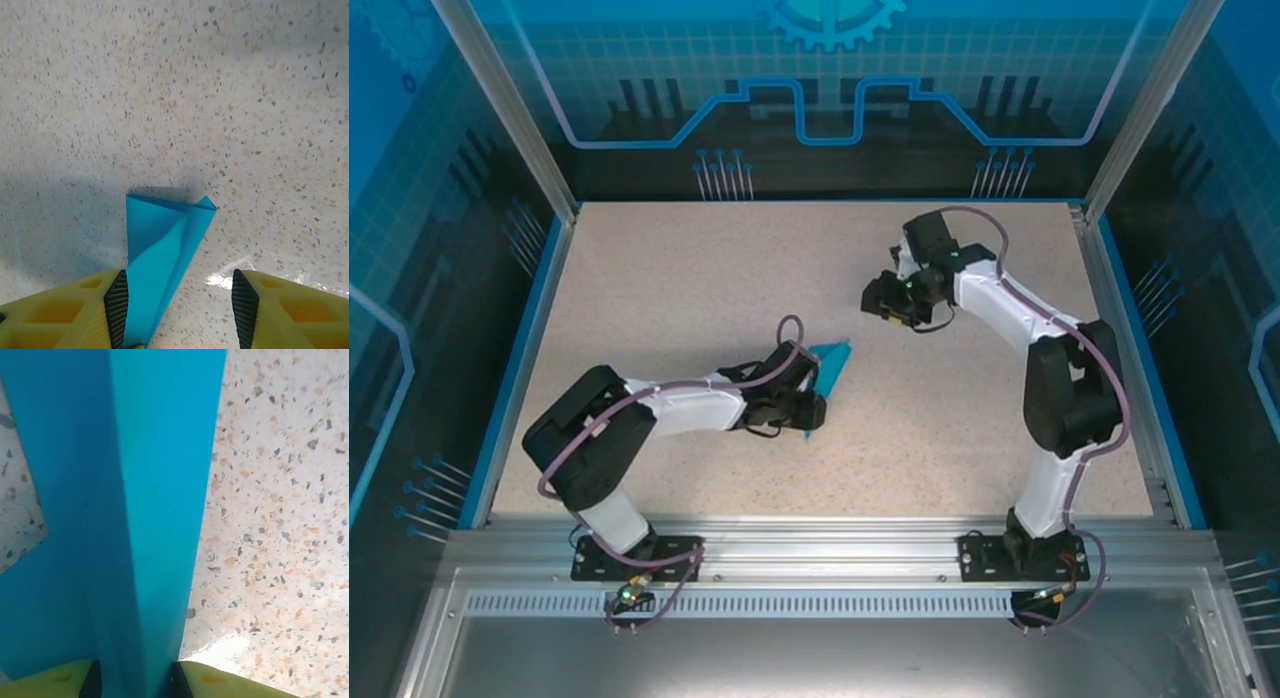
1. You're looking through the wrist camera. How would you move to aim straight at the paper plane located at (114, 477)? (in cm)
left 0.6 and up 5.0
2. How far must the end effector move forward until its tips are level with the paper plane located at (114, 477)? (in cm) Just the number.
2.3
